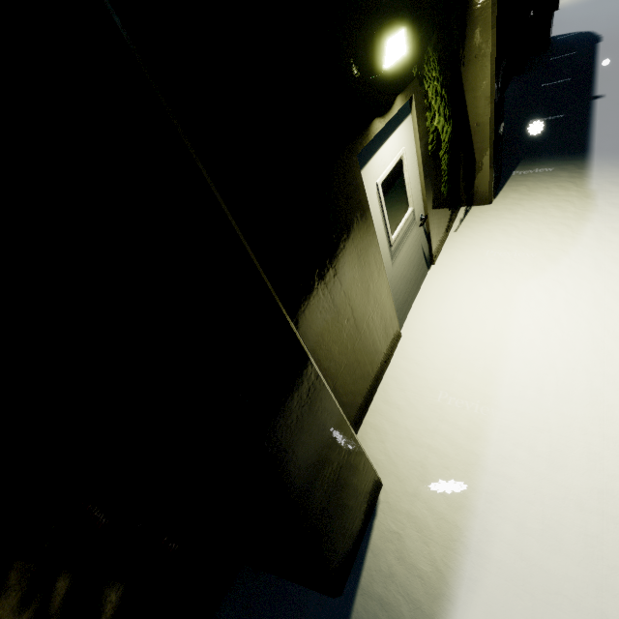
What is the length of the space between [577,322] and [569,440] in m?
1.42

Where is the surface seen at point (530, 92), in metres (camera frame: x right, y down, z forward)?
(6.12, -6.01, 8.57)

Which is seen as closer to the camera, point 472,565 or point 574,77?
point 472,565

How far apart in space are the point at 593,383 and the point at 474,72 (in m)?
4.31

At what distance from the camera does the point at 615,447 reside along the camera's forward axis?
2.56 metres

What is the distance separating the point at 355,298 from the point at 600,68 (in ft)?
35.3

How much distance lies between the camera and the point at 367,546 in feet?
8.79

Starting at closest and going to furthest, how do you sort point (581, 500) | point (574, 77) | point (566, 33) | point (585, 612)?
1. point (585, 612)
2. point (581, 500)
3. point (574, 77)
4. point (566, 33)

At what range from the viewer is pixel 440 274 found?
4.73m

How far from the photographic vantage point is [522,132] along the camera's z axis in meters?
7.05

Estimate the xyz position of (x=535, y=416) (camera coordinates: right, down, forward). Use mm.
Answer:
(2135, 1010, 2926)

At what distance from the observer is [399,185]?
362 cm

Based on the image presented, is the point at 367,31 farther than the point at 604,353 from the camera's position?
No

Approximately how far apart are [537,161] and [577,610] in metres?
6.84

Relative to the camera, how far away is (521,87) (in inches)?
356

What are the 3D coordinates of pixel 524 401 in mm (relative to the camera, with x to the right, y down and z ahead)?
(2117, 909, 3045)

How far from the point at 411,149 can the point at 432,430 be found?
10.5 ft

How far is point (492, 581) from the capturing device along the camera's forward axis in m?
2.26

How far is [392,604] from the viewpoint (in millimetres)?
2373

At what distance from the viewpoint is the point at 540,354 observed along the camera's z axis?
3.31 metres

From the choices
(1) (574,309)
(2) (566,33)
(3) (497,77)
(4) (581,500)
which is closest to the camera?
(4) (581,500)

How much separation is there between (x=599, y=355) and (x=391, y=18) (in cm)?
380

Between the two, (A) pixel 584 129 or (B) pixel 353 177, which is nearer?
(B) pixel 353 177
